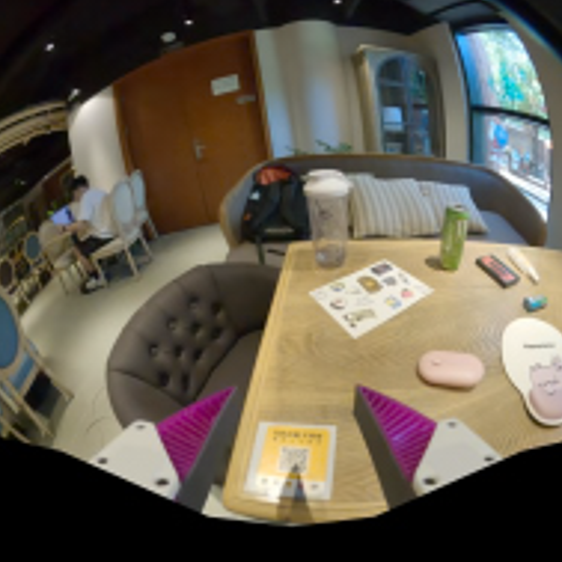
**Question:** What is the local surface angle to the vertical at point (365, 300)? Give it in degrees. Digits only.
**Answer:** 89

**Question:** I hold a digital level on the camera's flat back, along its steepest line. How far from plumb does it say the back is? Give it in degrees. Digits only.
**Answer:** 34

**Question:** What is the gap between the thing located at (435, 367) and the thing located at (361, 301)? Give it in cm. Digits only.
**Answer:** 10.5

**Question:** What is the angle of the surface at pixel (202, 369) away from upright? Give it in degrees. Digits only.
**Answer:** 25

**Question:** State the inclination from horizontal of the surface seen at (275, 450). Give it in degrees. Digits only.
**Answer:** 1

